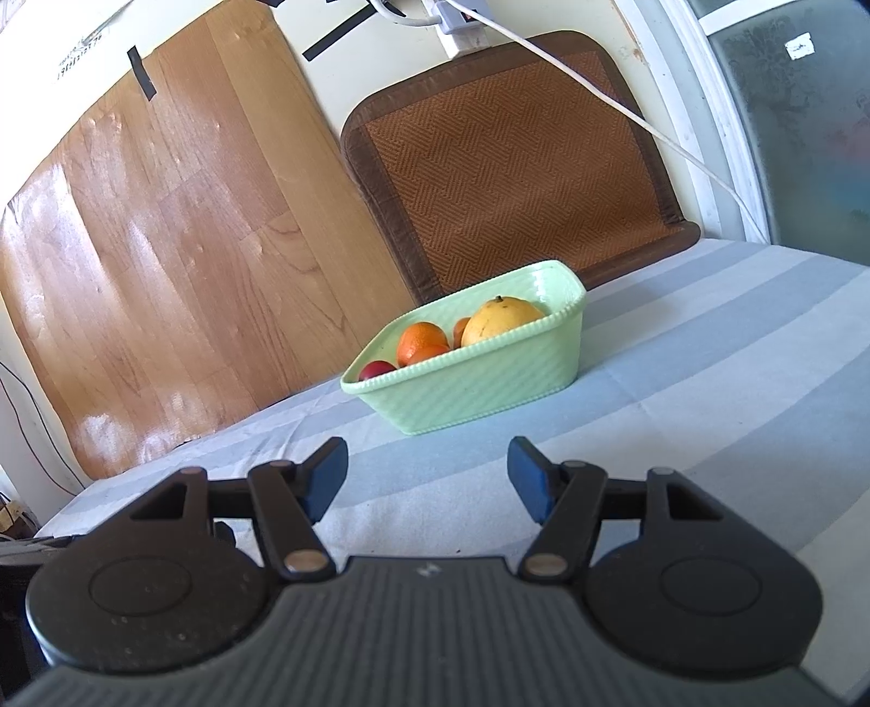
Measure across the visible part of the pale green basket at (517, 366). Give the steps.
True size ≈ 14.4 cm
Edges: (360, 397), (582, 313)
Size in pixels = √((582 - 360)² + (397 - 313)²) = 237 px
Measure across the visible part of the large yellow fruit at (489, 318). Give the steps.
True size ≈ 4.6 cm
Edges: (464, 329), (530, 302)
Size in pixels = √((530 - 464)² + (329 - 302)²) = 71 px
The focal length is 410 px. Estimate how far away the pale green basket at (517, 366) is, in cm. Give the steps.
Distance = focal length · true size / size in pixels = 410 · 14.4 / 237 = 24.9 cm
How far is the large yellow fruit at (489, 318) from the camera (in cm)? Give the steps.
Distance = focal length · true size / size in pixels = 410 · 4.6 / 71 = 26.6 cm
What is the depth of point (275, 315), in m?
0.52
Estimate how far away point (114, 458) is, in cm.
56.7
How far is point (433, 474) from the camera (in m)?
0.22
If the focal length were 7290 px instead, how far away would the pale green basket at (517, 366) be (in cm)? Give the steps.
Distance = focal length · true size / size in pixels = 7290 · 14.4 / 237 = 442.9 cm
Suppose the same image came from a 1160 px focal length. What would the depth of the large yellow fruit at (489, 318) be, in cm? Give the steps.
Distance = focal length · true size / size in pixels = 1160 · 4.6 / 71 = 75.2 cm
